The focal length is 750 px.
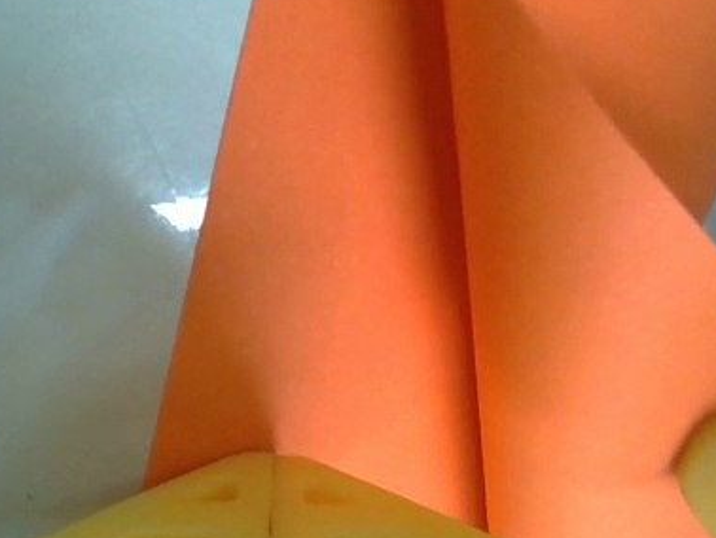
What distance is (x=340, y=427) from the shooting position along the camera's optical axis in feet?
0.319

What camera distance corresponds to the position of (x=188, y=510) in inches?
2.97

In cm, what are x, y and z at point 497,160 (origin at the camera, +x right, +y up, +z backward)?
(1.5, 1.2, -8.5)

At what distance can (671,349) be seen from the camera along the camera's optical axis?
3.55 inches

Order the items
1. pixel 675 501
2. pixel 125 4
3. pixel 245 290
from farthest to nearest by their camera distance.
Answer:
pixel 675 501, pixel 245 290, pixel 125 4

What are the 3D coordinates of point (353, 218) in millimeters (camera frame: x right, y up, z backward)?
(-1, 6, -82)

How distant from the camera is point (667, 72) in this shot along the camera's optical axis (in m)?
0.110

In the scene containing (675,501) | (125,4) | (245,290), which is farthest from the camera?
(675,501)

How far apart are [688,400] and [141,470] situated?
0.064 metres

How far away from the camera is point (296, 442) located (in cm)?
9.4

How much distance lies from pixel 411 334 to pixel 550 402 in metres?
0.019

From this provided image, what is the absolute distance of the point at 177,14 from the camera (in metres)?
0.060

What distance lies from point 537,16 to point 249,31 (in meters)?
0.039

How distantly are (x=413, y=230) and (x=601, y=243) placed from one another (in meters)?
0.021

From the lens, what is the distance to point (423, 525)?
0.075 meters

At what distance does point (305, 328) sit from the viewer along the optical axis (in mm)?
85

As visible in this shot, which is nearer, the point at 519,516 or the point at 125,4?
the point at 125,4

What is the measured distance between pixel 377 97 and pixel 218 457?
45mm

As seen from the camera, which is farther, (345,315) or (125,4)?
(345,315)

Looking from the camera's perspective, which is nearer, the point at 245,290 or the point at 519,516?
the point at 245,290

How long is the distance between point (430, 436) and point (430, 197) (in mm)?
39

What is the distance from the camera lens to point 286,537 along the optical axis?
71 millimetres

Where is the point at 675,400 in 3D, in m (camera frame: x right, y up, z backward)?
(0.037, -0.015, -0.093)
